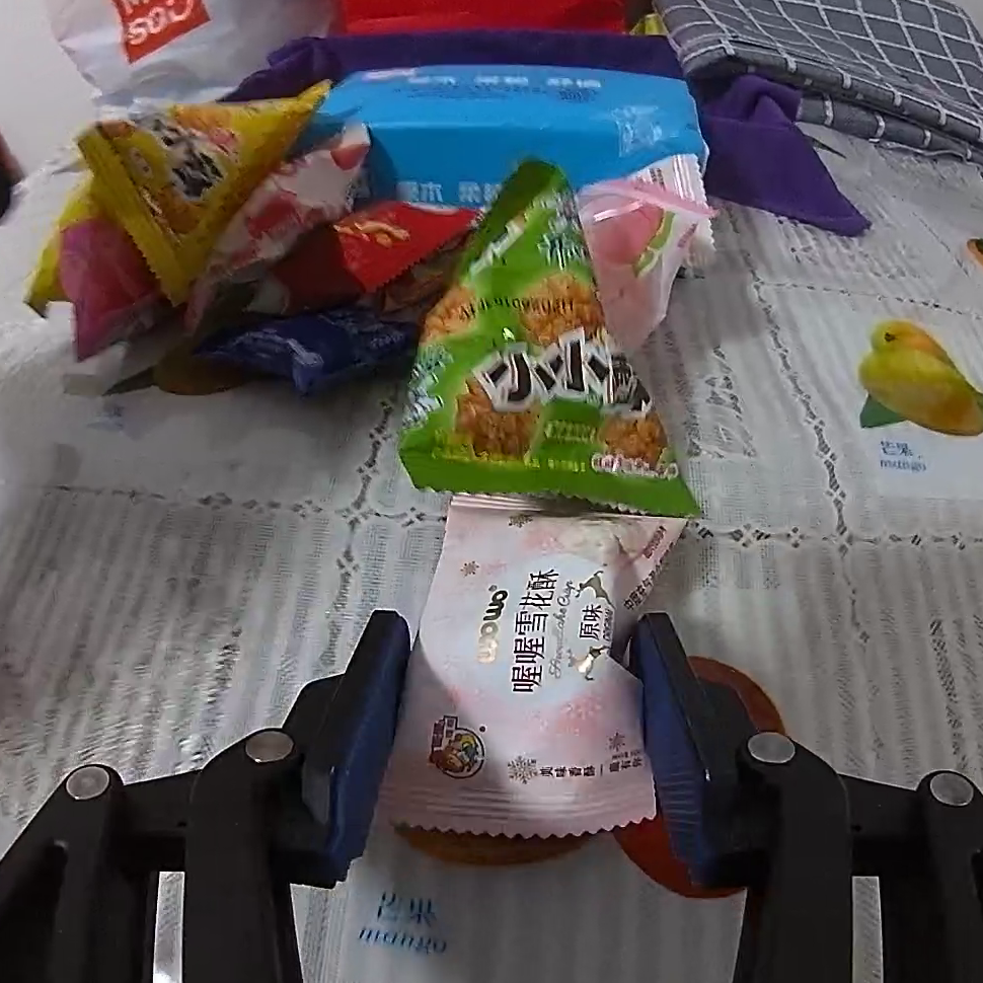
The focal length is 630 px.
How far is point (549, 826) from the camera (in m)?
0.095
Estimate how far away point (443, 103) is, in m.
0.200
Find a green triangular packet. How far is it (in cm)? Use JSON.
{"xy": [539, 378], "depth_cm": 12.6}
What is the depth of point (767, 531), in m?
0.150
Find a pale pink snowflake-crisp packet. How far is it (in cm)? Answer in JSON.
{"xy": [539, 672], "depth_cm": 10.4}
